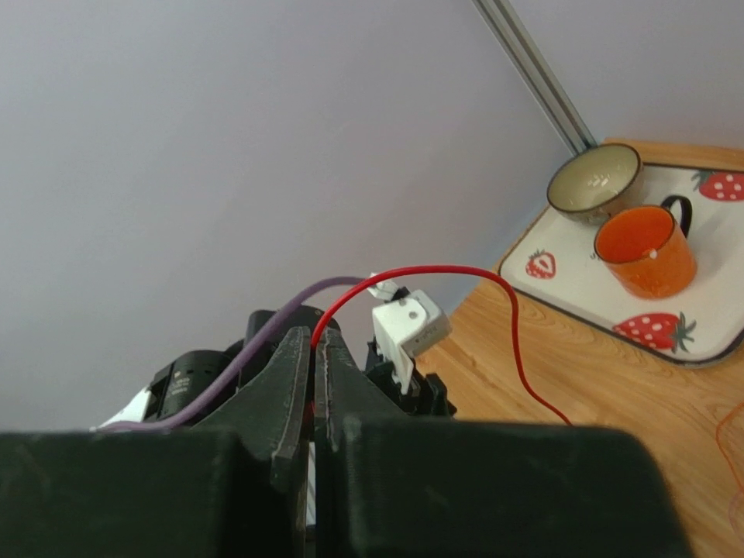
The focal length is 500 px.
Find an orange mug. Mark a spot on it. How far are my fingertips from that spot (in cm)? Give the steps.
Where the fingertips would meet: pixel (309, 334), depth ≈ 14.9 cm
Orange mug: pixel (640, 241), depth ≈ 61.1 cm
Forward = object depth - fingertip depth = 61.1 - 14.9 = 46.2 cm
Right of the fingertips ≈ 40.6 cm
Down from the fingertips ≈ -6.1 cm
Straight-line distance = √(forward² + right² + down²) = √(46.2² + 40.6² + (-6.1)²) = 61.8 cm
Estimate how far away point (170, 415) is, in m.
0.373
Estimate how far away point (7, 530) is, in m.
0.030
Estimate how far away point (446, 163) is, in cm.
83.6
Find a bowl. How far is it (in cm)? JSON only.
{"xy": [595, 184], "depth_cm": 74.0}
